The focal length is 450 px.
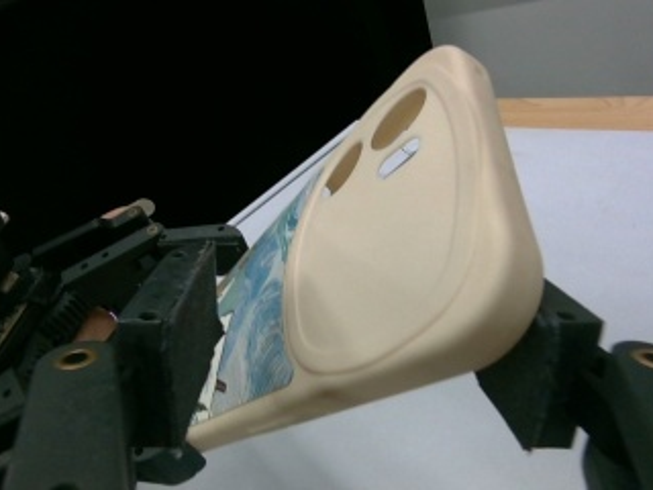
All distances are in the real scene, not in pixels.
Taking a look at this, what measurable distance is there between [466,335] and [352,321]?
26 millimetres

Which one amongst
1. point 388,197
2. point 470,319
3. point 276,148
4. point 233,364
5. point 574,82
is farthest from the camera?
point 574,82

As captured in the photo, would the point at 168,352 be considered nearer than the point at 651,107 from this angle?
Yes

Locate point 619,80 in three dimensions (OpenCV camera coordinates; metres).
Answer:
(0.855, -0.482, 1.354)

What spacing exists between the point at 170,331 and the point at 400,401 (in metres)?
0.23

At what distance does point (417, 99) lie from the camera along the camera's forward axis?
4.35 inches

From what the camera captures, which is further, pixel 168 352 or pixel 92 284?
pixel 92 284

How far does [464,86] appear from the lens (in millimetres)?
94

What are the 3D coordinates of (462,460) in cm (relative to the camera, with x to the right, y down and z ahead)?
(7.1, 11.3, 23.7)

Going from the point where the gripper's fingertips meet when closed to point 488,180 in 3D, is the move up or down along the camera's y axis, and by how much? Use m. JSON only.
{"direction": "up", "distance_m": 0.017}

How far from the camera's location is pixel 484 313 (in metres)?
0.07

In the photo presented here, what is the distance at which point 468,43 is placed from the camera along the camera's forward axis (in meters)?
1.60

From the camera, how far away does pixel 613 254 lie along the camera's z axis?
303 mm

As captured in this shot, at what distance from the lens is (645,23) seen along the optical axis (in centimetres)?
122.7

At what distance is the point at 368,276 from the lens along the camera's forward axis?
91 millimetres

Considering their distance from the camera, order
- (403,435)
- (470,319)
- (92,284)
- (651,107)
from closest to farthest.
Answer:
(470,319)
(92,284)
(403,435)
(651,107)

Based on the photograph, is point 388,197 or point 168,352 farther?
point 388,197

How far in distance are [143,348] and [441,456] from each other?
0.22 m

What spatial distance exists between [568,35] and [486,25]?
264 mm

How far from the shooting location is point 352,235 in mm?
103

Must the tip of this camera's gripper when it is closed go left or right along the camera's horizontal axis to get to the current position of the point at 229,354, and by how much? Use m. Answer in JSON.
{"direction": "left", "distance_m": 0.030}

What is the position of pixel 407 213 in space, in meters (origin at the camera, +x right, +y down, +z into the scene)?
(0.016, -0.006, 0.090)

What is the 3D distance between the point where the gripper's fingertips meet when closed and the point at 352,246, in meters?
0.01

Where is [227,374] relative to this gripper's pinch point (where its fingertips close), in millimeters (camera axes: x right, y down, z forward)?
(-29, 31, 12)

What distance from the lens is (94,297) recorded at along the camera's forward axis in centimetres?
19.0
